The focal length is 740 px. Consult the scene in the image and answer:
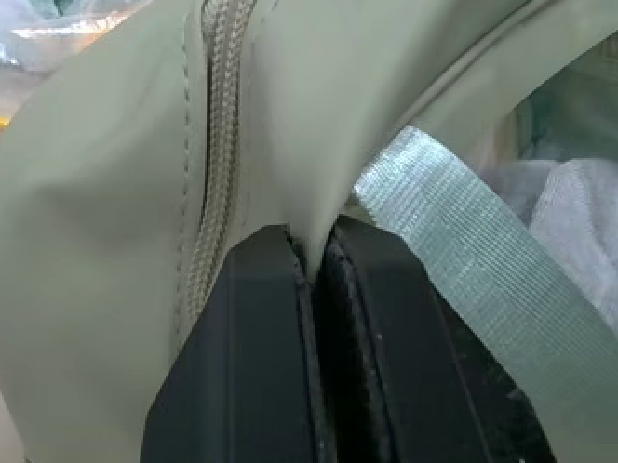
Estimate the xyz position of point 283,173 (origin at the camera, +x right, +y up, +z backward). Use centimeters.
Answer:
(-0.3, 0.8, -10.4)

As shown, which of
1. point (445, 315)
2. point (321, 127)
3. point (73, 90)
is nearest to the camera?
point (445, 315)

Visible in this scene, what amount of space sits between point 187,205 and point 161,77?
0.068 ft

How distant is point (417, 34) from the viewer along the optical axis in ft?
0.356

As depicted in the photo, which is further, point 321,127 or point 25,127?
point 25,127

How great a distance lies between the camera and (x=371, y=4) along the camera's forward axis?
112 millimetres

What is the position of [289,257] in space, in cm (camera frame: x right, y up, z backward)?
(-0.2, -0.3, -8.6)

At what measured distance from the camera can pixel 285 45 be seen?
0.109m

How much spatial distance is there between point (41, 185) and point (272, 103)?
4.3 centimetres

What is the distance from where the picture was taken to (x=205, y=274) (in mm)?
118

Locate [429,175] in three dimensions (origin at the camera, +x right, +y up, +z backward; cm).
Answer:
(1.8, 0.8, -11.0)

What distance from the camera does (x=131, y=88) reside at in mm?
118

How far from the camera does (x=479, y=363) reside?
7.0cm

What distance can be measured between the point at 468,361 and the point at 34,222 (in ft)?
0.272

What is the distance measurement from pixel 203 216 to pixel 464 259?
40 millimetres

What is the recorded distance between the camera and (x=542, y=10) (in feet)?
0.422

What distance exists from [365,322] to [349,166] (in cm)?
3.2

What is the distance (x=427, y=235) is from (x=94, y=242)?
0.180 feet

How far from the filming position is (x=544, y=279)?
118 millimetres

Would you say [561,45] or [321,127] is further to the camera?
[561,45]

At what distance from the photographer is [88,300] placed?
0.414 feet

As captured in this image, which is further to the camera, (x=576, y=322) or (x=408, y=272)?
(x=576, y=322)

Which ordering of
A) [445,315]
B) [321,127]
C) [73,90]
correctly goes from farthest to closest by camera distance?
[73,90]
[321,127]
[445,315]
